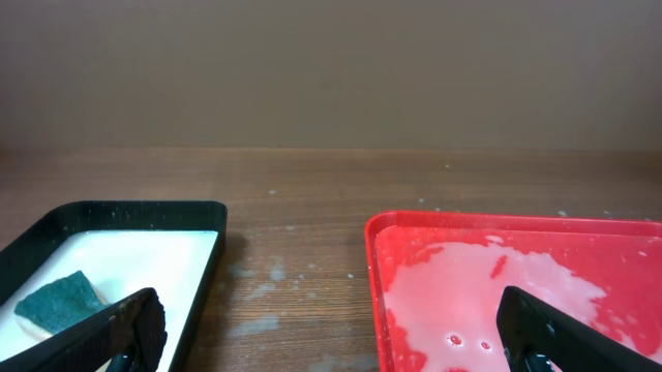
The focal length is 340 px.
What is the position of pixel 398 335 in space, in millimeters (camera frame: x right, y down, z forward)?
(57, 125, 283)

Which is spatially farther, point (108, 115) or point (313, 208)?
point (108, 115)

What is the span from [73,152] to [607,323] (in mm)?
770

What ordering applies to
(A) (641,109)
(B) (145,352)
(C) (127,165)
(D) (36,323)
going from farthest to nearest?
(A) (641,109), (C) (127,165), (D) (36,323), (B) (145,352)

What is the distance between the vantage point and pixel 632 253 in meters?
0.384

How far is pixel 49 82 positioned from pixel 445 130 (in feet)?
2.237

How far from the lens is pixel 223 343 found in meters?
0.272

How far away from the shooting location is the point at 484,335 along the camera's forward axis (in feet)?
0.934

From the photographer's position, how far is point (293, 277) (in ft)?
1.111

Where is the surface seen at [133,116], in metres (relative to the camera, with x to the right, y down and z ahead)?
(-0.344, -0.124, 0.581)

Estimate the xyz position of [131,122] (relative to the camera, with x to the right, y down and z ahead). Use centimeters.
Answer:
(-35.1, -11.4, 58.6)

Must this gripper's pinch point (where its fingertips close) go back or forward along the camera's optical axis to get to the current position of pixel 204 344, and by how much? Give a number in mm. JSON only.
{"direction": "forward", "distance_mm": 175}

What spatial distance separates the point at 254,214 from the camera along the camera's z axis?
1.420ft

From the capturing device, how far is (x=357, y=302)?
12.35 inches

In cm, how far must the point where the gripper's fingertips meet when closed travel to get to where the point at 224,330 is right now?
22.6

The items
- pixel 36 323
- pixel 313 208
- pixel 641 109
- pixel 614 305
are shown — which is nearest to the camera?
pixel 36 323

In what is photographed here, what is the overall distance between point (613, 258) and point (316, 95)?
1.531 feet

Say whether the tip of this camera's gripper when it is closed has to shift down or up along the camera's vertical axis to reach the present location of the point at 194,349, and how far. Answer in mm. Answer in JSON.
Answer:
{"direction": "down", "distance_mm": 96}

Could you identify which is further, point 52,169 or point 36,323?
point 52,169

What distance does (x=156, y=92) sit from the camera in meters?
0.562

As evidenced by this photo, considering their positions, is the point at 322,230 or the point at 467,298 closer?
the point at 467,298

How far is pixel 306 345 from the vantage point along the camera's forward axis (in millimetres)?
273

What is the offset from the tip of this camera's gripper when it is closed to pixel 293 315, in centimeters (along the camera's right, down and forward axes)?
(-3.3, 8.1, 20.3)

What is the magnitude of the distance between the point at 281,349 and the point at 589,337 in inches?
9.64

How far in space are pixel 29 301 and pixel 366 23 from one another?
0.522 metres

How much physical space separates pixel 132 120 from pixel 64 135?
0.129 meters

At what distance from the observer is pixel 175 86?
0.558 metres
